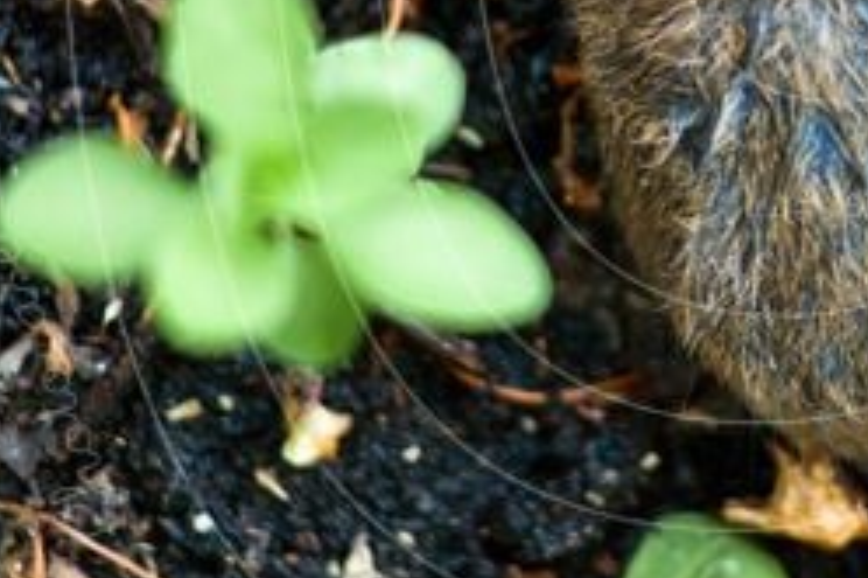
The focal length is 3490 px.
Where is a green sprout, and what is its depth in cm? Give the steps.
Pixel: (281, 187)
Edges: (43, 145), (526, 236)
Size in pixels = √((526 - 43)² + (236 - 145)²) = 491 px
Physical size ≈ 3.7 cm
Depth = focal length · physical size / size in pixels = 3490 · 3.7 / 491 = 26.3 cm
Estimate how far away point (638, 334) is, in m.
0.292
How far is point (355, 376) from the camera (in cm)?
29.0
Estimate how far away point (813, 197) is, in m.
0.276
